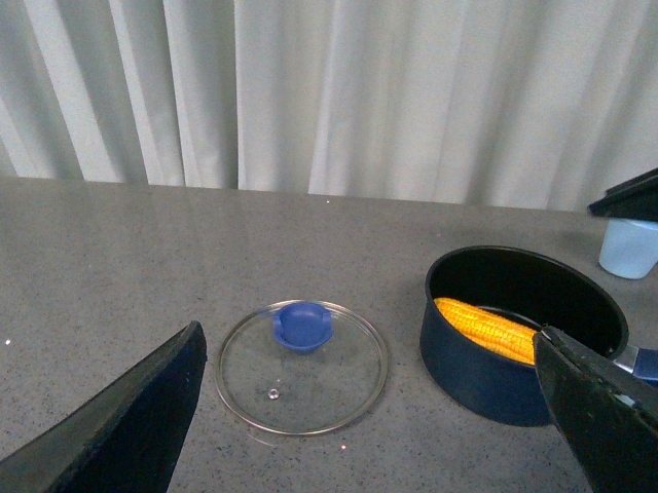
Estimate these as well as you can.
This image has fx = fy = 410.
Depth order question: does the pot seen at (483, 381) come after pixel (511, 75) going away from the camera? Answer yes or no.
no
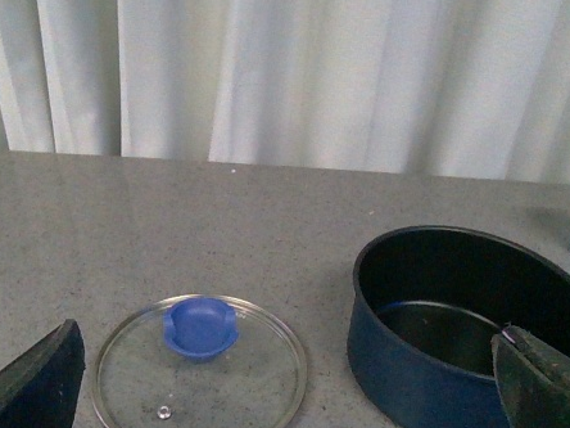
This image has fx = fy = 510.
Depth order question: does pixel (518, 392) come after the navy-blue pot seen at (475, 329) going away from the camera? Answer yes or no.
no
